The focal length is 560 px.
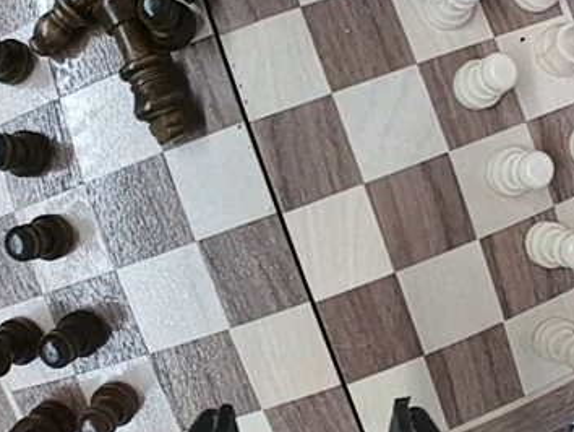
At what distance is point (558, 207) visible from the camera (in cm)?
17.6

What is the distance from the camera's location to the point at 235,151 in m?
0.18

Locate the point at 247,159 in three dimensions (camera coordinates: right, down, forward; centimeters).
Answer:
(-1.3, -1.8, 17.6)

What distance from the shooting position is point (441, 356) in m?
0.18

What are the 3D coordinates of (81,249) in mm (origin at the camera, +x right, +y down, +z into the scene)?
(-69, 12, 180)

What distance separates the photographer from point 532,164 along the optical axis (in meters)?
0.15

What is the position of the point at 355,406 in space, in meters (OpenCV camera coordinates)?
(0.023, 0.065, 0.181)

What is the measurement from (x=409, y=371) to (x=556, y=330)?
5.2 centimetres

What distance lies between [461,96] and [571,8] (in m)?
0.06

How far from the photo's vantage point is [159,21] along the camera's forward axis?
0.497 feet

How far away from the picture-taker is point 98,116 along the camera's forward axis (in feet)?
0.58

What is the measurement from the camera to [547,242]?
0.17 meters

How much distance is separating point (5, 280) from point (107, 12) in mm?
100

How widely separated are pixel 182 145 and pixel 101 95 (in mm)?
33

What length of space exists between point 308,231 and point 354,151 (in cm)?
2.9

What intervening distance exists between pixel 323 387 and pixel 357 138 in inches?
3.26

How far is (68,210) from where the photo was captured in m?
0.18

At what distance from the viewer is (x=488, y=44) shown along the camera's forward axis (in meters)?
0.17
